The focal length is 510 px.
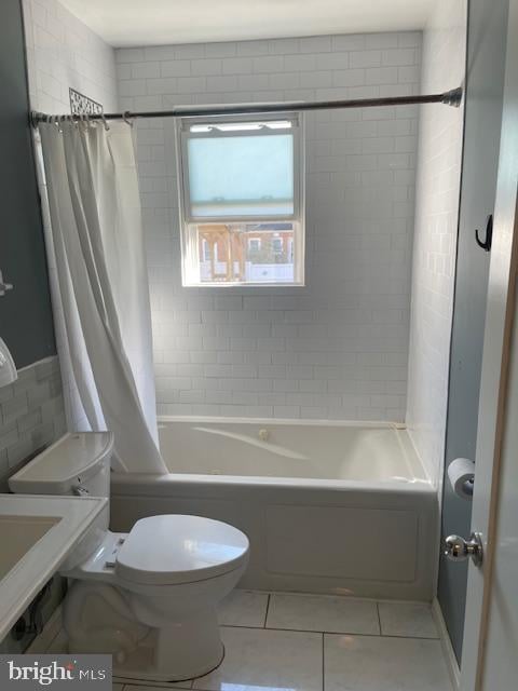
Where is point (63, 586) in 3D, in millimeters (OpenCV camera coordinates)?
(-862, 1061, 2264)

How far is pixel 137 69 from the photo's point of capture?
2.98 m

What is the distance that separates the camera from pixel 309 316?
3.12 m

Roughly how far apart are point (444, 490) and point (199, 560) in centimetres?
101

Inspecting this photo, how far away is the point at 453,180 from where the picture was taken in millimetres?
1979

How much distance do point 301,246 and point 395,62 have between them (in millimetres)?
1107

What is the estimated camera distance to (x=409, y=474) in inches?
98.0

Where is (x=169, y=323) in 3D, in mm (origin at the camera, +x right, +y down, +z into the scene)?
(-563, -140, 3254)

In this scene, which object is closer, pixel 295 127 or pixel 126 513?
pixel 126 513

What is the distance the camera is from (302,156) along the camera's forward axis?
9.80ft

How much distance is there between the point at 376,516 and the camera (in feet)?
7.29

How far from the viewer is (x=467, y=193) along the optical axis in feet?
5.77

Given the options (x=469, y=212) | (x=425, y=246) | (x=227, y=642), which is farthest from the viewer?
(x=425, y=246)

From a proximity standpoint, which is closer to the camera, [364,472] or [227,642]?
[227,642]

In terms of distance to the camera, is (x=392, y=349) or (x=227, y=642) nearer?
(x=227, y=642)

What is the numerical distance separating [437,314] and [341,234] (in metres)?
0.98

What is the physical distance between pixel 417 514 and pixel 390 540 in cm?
17

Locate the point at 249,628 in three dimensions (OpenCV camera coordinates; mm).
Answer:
(-38, 1175, 2135)

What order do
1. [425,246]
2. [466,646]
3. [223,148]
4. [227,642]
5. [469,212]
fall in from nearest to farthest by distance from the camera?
[466,646], [469,212], [227,642], [425,246], [223,148]

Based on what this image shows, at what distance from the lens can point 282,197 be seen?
120 inches

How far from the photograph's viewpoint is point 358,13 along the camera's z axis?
8.34 ft

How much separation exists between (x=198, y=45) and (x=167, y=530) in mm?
2587

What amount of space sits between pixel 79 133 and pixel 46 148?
0.14 meters
